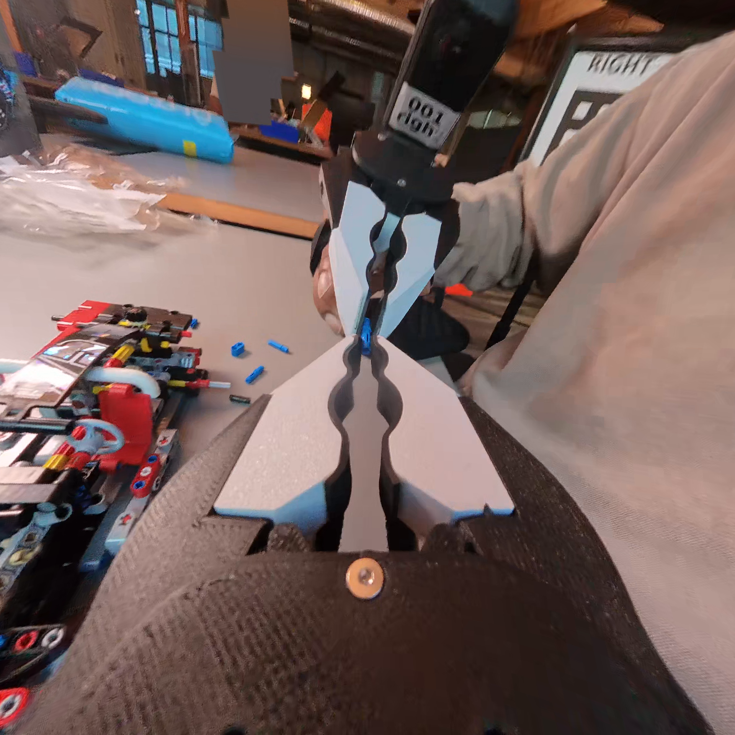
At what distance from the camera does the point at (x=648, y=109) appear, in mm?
Roughly 257 mm.

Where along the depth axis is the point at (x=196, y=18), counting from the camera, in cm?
Roughly 465.0 cm.

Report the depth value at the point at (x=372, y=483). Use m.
Roughly 0.219 m.

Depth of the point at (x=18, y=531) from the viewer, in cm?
Roughly 12.4 cm.

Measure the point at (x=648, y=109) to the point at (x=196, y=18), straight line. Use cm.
Roughly 725.2 cm.

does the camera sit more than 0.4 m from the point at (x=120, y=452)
Nope.

